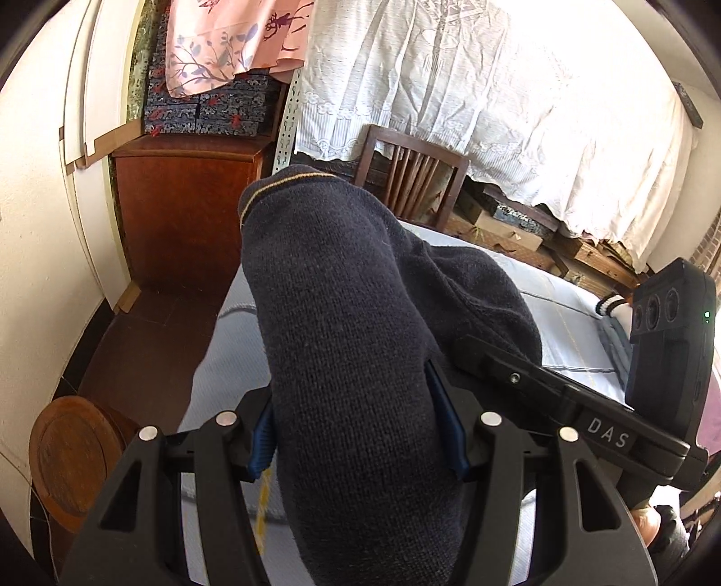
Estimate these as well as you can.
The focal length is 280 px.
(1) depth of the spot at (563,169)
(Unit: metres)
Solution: ~0.716m
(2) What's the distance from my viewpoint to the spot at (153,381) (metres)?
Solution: ~0.773m
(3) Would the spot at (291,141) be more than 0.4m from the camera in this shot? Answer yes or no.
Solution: yes
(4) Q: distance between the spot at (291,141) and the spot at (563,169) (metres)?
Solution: ~0.928m
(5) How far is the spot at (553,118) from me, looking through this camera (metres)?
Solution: ~0.594m
